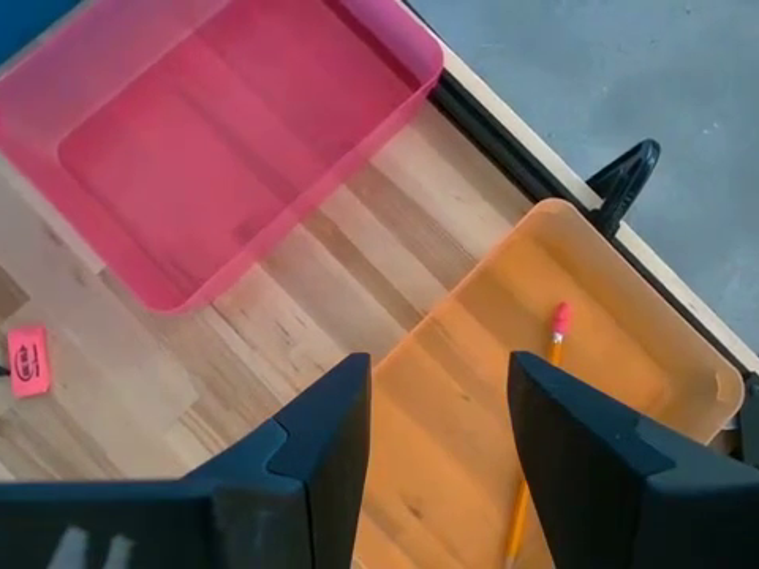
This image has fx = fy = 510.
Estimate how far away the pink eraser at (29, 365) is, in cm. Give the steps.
Actual size ≈ 4.8 cm
Edge pixels: (26, 328), (32, 395)
Size in pixels = √((32 - 26)² + (395 - 328)²) = 67 px
Distance from the camera = focal length · actual size / size in pixels = 510 · 4.8 / 67 = 36.5 cm
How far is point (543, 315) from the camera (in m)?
0.394
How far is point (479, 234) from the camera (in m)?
0.398
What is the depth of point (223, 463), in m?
0.061
